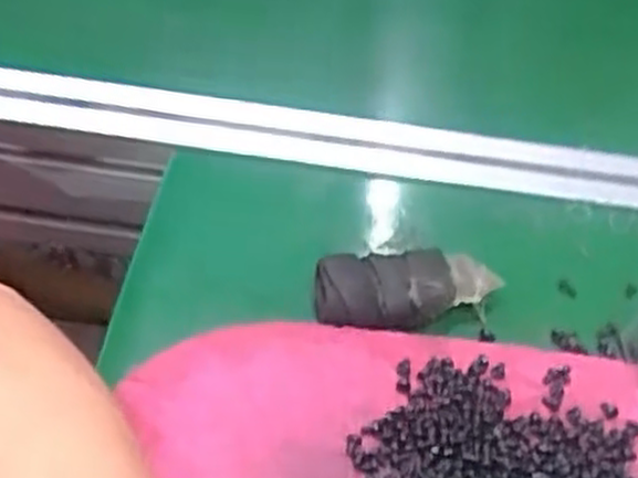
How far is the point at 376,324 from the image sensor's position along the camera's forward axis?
0.32 m

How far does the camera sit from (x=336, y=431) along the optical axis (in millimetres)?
287

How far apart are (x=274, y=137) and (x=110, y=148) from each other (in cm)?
7.8

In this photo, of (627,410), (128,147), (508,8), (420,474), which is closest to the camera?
(420,474)

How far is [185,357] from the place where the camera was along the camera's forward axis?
0.30 m

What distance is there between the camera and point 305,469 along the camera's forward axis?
0.905 feet

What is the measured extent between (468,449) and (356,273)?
3.04 inches

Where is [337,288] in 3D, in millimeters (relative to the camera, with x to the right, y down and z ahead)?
(7, 18, 318)

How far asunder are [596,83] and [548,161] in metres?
0.78

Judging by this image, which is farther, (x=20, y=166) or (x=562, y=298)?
(x=20, y=166)

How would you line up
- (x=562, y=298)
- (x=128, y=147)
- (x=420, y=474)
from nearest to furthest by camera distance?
(x=420, y=474) → (x=562, y=298) → (x=128, y=147)

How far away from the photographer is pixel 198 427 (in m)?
0.29

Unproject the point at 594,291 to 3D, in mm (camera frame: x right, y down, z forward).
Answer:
(114, 22, 363)

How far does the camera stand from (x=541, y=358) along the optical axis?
31.9 centimetres

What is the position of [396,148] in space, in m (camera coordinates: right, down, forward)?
(0.037, -0.044, 0.419)

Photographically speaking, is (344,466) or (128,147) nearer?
(344,466)

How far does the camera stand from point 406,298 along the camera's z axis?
1.058ft

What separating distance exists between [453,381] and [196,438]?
90mm

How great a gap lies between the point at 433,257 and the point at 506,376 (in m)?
0.06

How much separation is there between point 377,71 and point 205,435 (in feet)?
2.18

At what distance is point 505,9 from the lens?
87.6 centimetres

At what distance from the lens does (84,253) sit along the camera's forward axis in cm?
46.2
